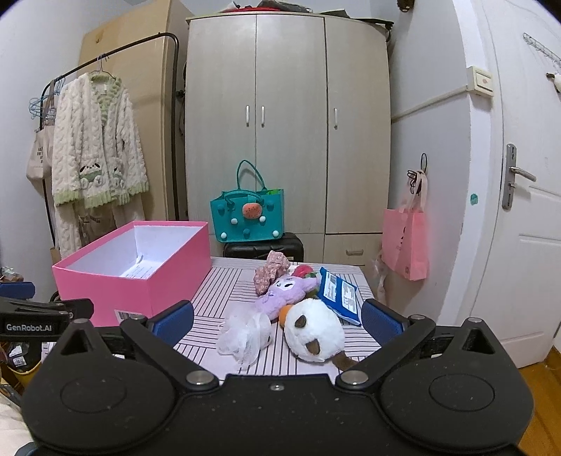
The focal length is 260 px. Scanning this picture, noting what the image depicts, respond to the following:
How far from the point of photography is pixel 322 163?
4.050ft

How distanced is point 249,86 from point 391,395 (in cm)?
132.3

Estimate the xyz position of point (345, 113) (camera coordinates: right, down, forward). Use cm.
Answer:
(34.7, -64.4, 115.5)

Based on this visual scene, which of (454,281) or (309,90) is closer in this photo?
(454,281)

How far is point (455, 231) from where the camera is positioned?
2.357ft

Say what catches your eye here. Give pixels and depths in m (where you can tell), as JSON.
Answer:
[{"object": "white mesh puff", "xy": [244, 335]}, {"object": "blue packet", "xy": [338, 295], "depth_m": 0.437}, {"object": "white plush", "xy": [314, 332], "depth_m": 0.299}, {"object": "purple plush", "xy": [289, 293], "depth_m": 0.410}, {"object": "teal bag", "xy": [247, 218], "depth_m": 1.093}, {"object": "pink bag", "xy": [405, 242], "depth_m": 0.967}]

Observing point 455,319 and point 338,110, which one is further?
point 338,110

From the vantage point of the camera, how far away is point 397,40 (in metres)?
0.97

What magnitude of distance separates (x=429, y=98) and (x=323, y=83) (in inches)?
20.73

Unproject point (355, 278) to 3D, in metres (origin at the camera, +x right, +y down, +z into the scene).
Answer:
(0.176, 0.078, 0.560)

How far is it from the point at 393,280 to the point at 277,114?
1000 millimetres

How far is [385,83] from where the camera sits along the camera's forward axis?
1097mm

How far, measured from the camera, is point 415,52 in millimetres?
822

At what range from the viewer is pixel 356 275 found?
1.891ft

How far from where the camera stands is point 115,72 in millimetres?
1089

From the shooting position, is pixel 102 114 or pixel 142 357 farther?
pixel 102 114

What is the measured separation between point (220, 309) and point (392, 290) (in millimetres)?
1077

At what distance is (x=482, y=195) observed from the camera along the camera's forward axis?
0.63 m
